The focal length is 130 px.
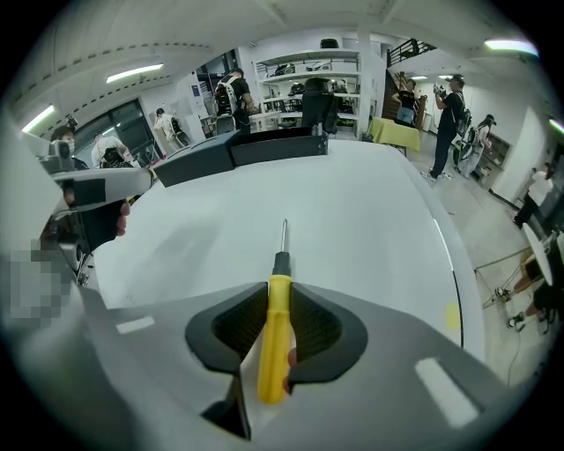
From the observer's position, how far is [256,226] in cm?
16.8

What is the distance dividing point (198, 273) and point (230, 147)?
267 millimetres

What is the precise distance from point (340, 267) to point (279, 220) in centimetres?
9.0

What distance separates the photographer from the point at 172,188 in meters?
0.309

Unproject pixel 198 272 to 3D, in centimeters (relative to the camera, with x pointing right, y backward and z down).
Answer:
(-9.4, -13.4, 6.0)

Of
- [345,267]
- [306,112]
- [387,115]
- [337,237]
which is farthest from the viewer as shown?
[387,115]

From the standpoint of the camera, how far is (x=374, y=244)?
0.417ft

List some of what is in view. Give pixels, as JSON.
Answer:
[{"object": "screwdriver", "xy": [275, 339]}]

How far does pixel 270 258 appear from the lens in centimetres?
13.5

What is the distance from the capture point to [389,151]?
0.290 metres

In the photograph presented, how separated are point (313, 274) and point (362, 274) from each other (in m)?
0.048

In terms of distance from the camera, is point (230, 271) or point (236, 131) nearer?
point (230, 271)

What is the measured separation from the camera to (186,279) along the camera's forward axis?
12.8 cm

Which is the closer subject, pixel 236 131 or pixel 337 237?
pixel 337 237

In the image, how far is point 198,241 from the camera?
16.5 cm

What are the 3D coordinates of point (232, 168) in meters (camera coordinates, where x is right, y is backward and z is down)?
(-0.115, -0.296, -0.124)

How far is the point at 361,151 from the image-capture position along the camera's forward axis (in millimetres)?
288

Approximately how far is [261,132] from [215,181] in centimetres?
21.3
